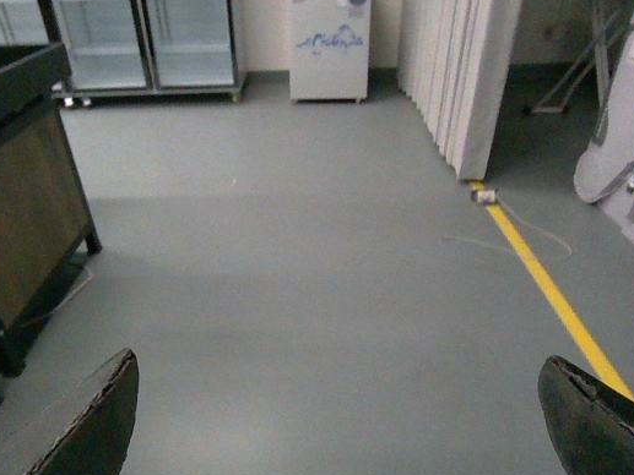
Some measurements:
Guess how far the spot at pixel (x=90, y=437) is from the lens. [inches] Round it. 3 in
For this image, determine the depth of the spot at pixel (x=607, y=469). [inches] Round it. 3 in
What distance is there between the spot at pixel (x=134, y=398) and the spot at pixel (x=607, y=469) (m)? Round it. 0.09 m
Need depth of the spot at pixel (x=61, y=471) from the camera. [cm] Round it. 7 cm
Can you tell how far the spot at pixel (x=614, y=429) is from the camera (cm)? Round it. 8 cm
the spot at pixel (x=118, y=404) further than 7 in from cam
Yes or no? no
